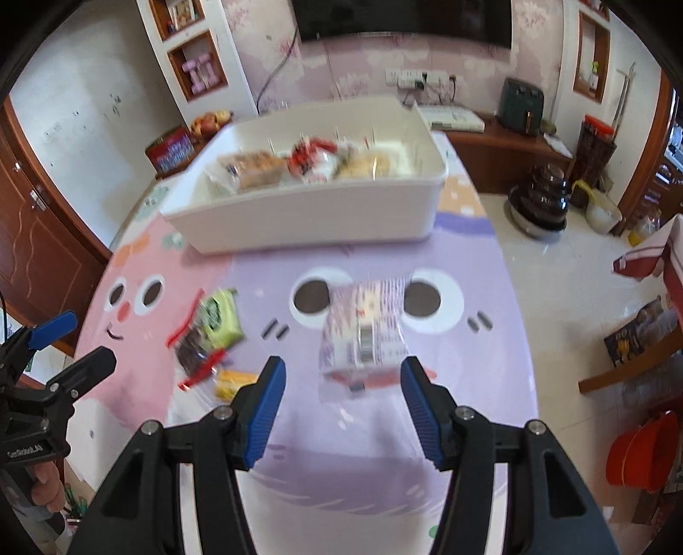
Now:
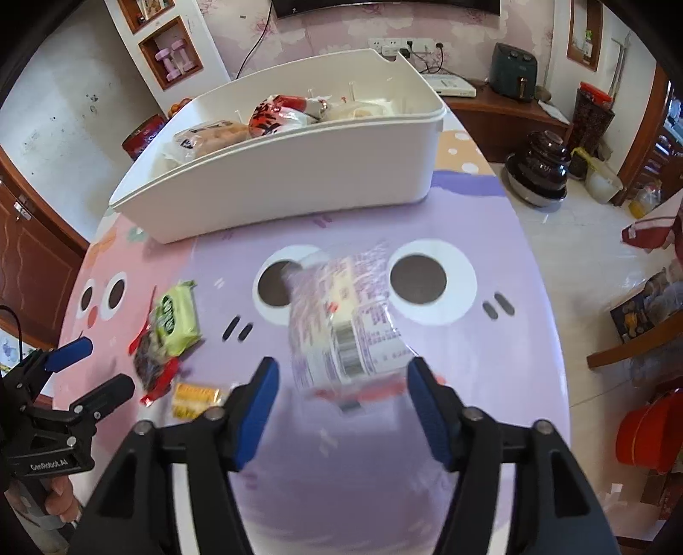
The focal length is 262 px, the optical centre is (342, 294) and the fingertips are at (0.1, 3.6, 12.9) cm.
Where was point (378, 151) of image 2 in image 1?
[395, 202]
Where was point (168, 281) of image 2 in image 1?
[210, 286]
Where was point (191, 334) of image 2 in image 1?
[235, 332]
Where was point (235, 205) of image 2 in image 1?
[277, 231]
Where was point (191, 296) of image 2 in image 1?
[233, 301]
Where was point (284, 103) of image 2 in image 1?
[319, 146]
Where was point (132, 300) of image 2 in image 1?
[170, 300]
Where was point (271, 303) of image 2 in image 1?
[304, 311]
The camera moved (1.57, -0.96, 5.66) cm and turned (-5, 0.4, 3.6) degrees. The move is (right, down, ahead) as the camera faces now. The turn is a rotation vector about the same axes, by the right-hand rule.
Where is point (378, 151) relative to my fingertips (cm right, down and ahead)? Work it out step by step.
Match in image 1: (395, 202)
Lens distortion: too large to triangulate
Depth ~ 15.1 cm
Right of the camera ~ 2.4 cm
Down from the camera ~ -9.3 cm
Offset = (right, down, depth) - fingertips = (2.4, -9.3, 15.1) - (0.1, 3.6, 12.9) = (2.3, -12.9, 2.2) cm
If I closed now, would that point be between the fingertips? no
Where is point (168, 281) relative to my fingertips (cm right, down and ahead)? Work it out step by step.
Match in image 1: (210, 286)
Lens distortion: too large to triangulate
Depth ~ 22.3 cm
Right of the camera ~ -17.7 cm
Down from the camera ~ -1.3 cm
Offset = (right, down, depth) - fingertips = (-17.7, -1.3, 22.3) - (0.1, 3.6, 12.9) = (-17.8, -4.9, 9.4) cm
If I closed now, would that point be between the fingertips? no
